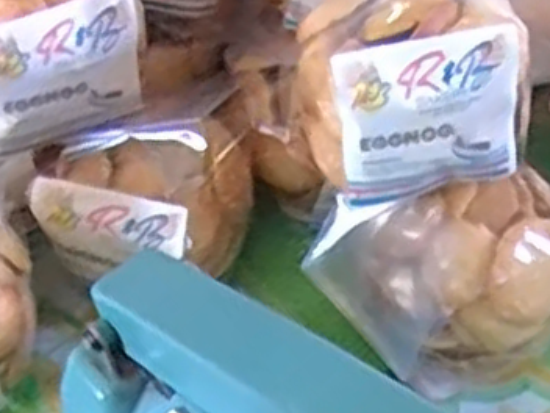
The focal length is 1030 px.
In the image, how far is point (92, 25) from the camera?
16.83 inches

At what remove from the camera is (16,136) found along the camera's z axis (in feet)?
1.474

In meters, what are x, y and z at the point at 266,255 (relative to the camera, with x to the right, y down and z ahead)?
(-0.004, 0.025, 0.535)

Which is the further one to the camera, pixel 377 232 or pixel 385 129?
pixel 377 232

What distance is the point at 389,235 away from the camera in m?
0.434

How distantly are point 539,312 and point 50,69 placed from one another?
0.742ft

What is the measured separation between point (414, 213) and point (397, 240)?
14 mm

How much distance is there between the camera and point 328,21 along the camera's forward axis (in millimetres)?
424

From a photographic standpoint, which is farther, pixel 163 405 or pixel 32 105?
pixel 32 105

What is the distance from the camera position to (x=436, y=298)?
16.32 inches

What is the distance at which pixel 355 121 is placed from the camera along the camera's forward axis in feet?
1.284

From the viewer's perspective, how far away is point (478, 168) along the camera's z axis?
0.417 m

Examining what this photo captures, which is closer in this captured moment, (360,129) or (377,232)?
(360,129)

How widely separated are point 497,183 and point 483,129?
4.0 cm

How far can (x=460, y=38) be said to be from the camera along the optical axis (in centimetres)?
38.0

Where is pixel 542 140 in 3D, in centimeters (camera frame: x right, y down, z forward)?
(14.2, -3.5, 54.4)

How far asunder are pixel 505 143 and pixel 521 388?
0.120 m

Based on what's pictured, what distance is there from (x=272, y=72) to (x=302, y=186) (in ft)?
0.187

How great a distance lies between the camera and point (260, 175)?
0.499 m

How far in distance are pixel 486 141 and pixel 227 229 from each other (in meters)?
0.127

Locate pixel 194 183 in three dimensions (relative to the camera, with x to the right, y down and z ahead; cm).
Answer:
(-3.5, -1.0, 45.4)
